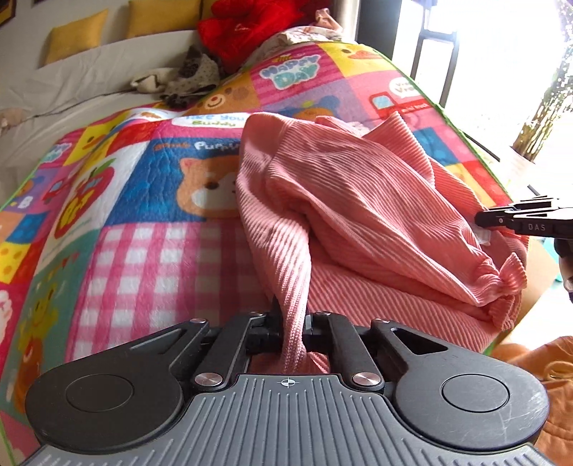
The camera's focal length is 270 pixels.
### Give the 3D distance separating point x=471, y=44 and point x=463, y=62. Give it in cm. Answer in JSON.
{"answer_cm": 26.0}

### Give the 3D distance separating point x=189, y=52 and point x=145, y=56. Give it in cm. Answer in JSON.
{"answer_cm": 26.1}

### Give the 3D distance separating point x=145, y=242 and point x=424, y=55. Give it in cm. Answer in JSON.
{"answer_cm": 365.2}

